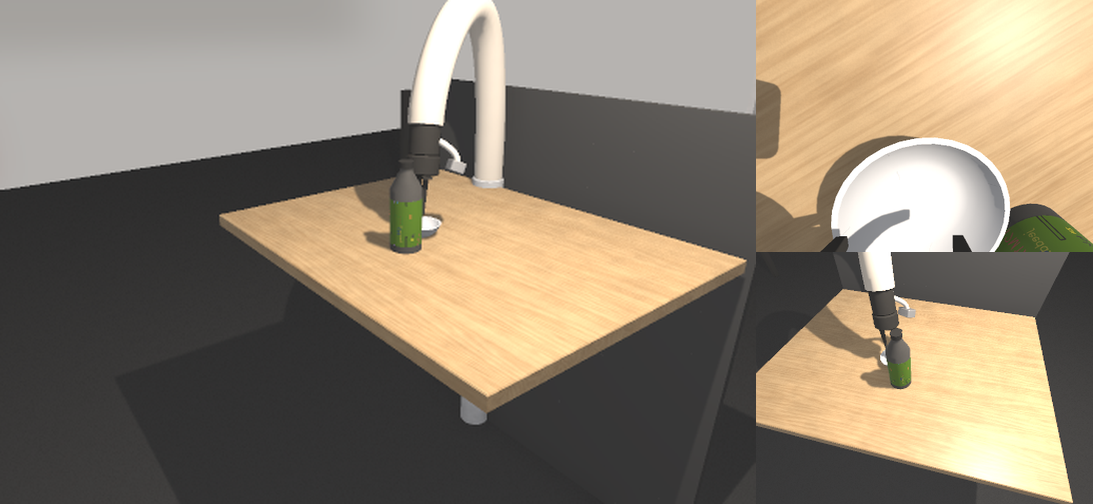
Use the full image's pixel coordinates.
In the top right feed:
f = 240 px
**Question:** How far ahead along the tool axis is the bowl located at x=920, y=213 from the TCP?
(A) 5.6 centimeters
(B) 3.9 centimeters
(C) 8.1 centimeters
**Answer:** B

